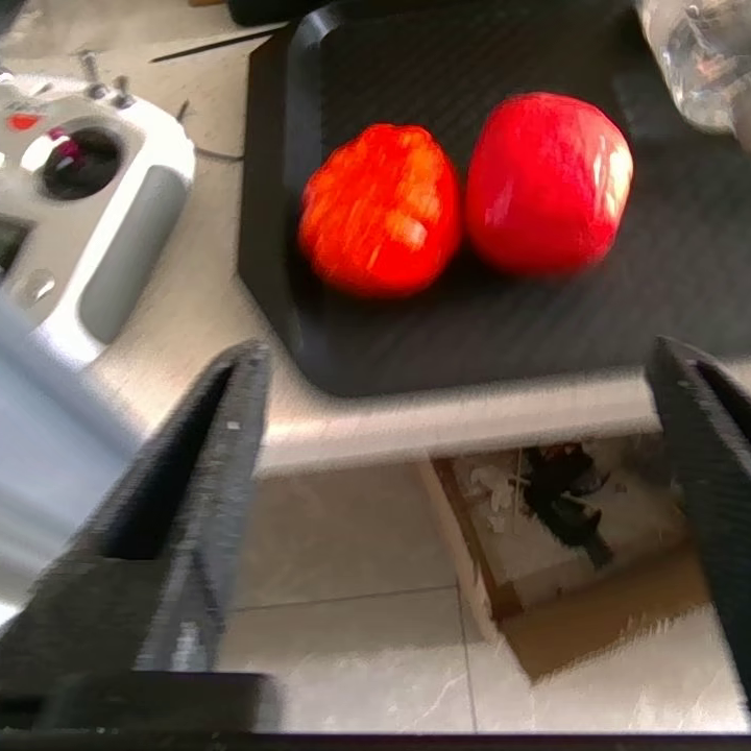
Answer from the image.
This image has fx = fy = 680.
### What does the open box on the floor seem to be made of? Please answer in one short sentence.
It seems to be made of brown cardboard.

### For my lab report, what is the width of the ribbed orange-red tomato at (380, 208) in centimeters?
8.2

### Please tell me the depth of the ribbed orange-red tomato at (380, 208) as seen from the camera. (in centimeters)
32.8

### In three-dimensional space, how far apart are the remote controller at (40, 188) and the ribbed orange-red tomato at (380, 208) in centimeters?
19.7

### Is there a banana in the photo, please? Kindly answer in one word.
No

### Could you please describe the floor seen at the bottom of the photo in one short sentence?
The floor is covered with light-coloured tiles.

